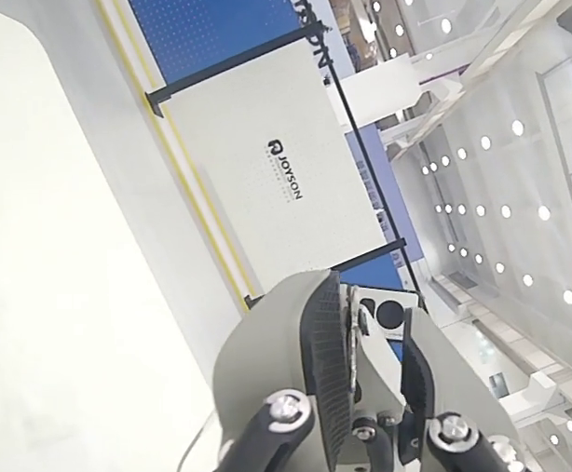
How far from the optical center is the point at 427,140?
9.17 metres

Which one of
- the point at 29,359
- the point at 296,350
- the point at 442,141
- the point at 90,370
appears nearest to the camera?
the point at 296,350

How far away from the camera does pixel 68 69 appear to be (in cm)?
230.6

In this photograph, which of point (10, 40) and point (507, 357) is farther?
point (507, 357)

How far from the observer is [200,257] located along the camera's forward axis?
2.92m

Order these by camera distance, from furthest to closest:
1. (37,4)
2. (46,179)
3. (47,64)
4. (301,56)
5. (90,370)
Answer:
(301,56) → (37,4) → (47,64) → (46,179) → (90,370)

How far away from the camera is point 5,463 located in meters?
0.30

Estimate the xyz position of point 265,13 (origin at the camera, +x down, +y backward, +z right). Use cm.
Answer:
(-130.1, -296.7, -10.1)

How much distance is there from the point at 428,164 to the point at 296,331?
31.528ft

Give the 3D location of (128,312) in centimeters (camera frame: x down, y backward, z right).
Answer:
(8.6, -52.8, -17.3)

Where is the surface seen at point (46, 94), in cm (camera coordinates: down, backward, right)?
(-14.9, -56.8, -25.5)

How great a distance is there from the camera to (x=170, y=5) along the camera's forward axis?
306.3cm

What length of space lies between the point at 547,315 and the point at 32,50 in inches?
358.53

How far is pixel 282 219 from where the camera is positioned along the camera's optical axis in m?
3.11

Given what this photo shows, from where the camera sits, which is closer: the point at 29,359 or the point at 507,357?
the point at 29,359

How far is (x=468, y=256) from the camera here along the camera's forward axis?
9.31 metres

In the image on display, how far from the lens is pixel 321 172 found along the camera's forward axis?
9.942ft

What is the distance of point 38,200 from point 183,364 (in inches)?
9.64

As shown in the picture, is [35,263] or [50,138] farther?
[50,138]

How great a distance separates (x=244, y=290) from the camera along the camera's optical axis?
3227 millimetres

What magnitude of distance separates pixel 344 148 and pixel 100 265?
2.60m

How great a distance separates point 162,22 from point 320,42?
943mm

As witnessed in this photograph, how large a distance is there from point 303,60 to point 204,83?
624 mm
